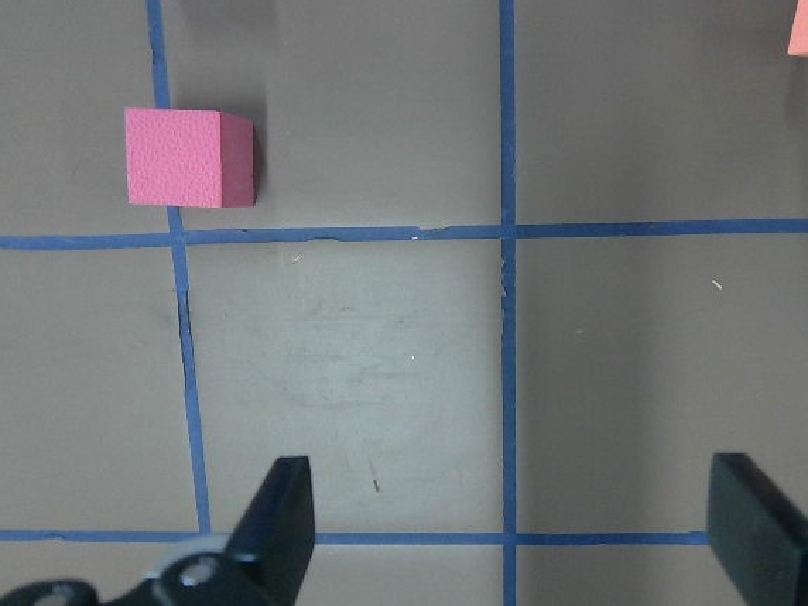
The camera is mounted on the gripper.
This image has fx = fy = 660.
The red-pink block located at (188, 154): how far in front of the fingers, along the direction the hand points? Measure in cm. 26.7 cm
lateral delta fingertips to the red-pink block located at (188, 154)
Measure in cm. left: 18.7 cm
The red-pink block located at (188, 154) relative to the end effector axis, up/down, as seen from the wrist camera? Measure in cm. up: 8.0 cm
